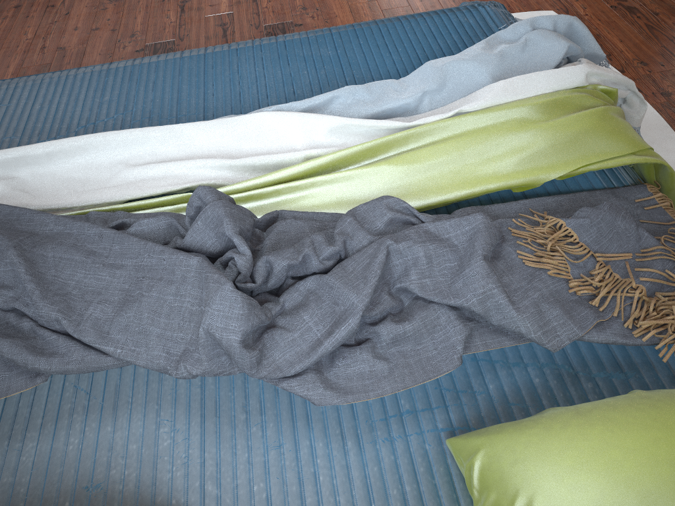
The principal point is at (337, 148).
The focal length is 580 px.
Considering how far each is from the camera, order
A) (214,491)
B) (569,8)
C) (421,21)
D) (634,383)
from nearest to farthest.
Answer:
1. (214,491)
2. (634,383)
3. (421,21)
4. (569,8)

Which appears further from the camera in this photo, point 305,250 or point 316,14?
point 316,14

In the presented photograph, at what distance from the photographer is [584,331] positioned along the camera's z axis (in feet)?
3.25

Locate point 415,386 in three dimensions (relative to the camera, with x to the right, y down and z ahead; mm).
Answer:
(139, 424, 1024)

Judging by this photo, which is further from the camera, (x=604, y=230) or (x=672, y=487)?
(x=604, y=230)

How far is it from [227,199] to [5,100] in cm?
108

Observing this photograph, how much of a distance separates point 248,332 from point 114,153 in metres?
0.76

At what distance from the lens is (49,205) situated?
4.41 feet

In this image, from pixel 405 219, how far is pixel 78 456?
2.35 feet

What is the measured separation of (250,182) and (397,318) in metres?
0.48

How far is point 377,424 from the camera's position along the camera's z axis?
982mm

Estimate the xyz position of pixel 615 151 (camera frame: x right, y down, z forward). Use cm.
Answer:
(63, 1, 131)

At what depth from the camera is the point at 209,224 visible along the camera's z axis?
3.60ft

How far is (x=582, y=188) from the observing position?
4.38ft

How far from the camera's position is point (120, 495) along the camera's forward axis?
934 millimetres

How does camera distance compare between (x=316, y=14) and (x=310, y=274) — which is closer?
(x=310, y=274)

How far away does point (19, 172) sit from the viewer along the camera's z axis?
57.1 inches

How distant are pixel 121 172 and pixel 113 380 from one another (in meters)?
0.53

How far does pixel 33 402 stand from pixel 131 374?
0.18 metres

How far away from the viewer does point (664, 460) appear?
2.42 ft

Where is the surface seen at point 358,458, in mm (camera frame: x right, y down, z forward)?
(34, 509, 943)

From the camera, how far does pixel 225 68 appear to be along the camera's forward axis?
5.98 ft

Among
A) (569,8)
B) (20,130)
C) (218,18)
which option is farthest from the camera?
(218,18)
